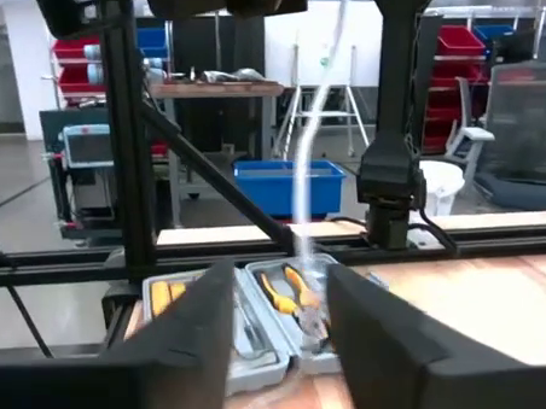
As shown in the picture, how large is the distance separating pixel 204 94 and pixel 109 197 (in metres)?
0.866

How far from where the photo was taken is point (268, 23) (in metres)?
4.311

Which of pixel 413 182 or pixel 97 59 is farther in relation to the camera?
pixel 97 59

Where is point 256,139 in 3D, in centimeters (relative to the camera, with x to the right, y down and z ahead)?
(-12.8, -48.6, 292.1)

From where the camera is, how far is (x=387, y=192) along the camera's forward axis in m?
0.542

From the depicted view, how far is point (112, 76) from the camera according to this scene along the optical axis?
441 mm

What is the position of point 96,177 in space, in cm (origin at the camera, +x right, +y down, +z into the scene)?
(-105.8, -15.9, 225.9)

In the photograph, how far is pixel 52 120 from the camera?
2054 mm

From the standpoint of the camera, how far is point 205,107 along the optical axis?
3.242 meters

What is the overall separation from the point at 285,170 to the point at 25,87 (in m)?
4.639

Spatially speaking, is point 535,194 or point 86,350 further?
point 535,194

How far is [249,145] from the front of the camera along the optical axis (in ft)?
10.541

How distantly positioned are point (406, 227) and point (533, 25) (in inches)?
195.16

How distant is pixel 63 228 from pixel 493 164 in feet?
8.016

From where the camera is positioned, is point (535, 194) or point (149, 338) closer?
point (149, 338)

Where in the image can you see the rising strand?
[302, 185]

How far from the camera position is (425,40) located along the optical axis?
406.0 cm

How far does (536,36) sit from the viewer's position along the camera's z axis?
3.906m
